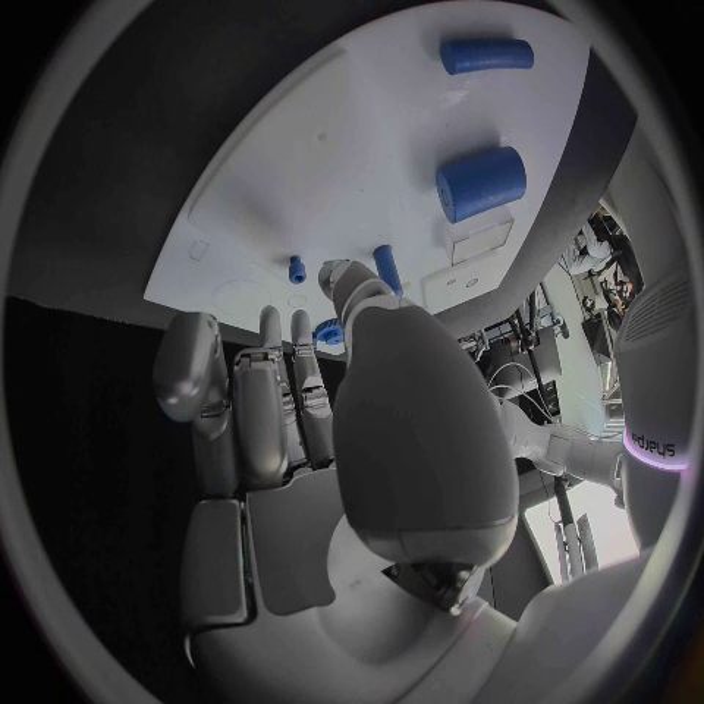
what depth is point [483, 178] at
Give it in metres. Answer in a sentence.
Point [483, 178] appears at a camera distance of 0.088 metres.

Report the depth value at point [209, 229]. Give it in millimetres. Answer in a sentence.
Looking through the camera, point [209, 229] is about 90 millimetres away.

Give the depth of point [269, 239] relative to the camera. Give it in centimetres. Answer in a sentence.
Measured from the camera, point [269, 239] is 11.4 centimetres away.

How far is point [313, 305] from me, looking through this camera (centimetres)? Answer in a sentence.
The z-distance from the camera to point [313, 305] is 22.1 centimetres.

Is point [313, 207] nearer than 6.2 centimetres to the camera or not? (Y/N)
N.

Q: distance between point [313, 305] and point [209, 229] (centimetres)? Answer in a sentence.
Measured point to point, point [313, 305] and point [209, 229] are 13.9 centimetres apart.

